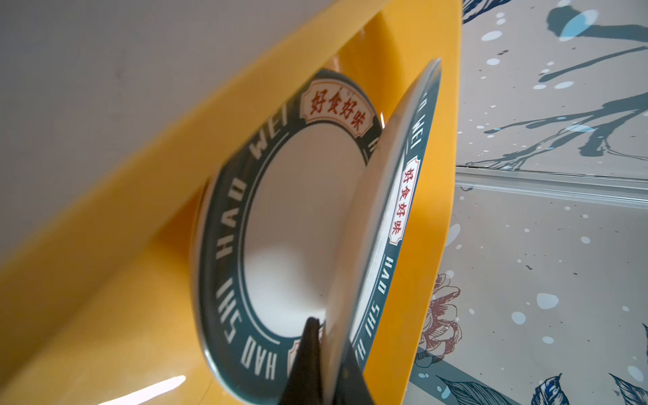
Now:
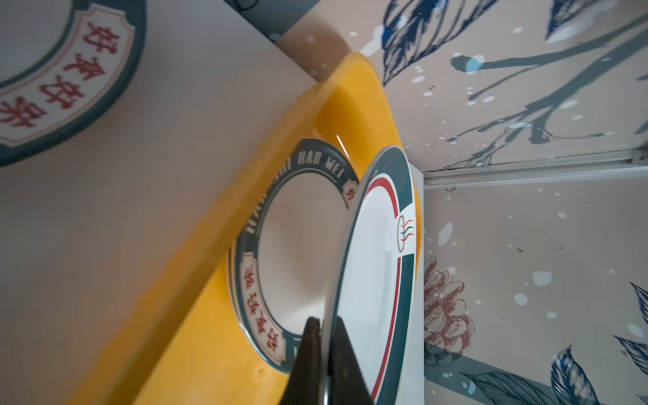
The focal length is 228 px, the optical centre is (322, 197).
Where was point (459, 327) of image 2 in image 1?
[446, 332]
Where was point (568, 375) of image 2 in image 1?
[551, 402]
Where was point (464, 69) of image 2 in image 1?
[559, 31]
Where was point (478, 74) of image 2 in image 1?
[573, 43]
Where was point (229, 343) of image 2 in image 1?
[187, 349]
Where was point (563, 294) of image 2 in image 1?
[565, 322]
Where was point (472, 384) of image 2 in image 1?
[447, 389]
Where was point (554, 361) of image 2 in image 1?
[539, 386]
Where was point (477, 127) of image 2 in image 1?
[528, 122]
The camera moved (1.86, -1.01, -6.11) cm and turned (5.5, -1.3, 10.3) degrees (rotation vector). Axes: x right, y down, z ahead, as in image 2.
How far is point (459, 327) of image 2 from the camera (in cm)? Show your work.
Match in image 1: (446, 332)
Lens distortion: small, but non-square pixels can throw off triangulation
Depth: about 57.8 cm
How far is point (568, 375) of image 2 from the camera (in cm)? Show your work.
Match in image 1: (551, 402)
Lens distortion: small, but non-square pixels can throw off triangulation
Depth: about 45.2 cm
